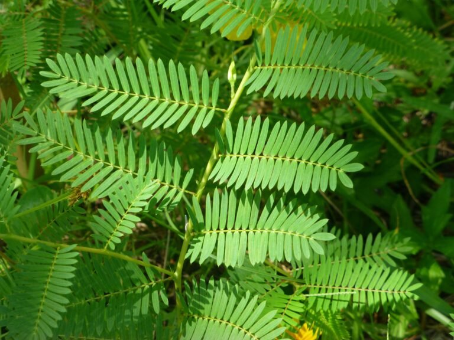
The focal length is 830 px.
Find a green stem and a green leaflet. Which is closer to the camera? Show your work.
Green stem: at (395, 143), depth ≈ 40.2 cm
Green leaflet: at (135, 89), depth ≈ 28.2 cm
Compare the depths: 28.2 < 40.2
Closer: green leaflet
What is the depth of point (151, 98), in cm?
28.3
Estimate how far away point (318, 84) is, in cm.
28.5
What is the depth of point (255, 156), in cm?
27.9
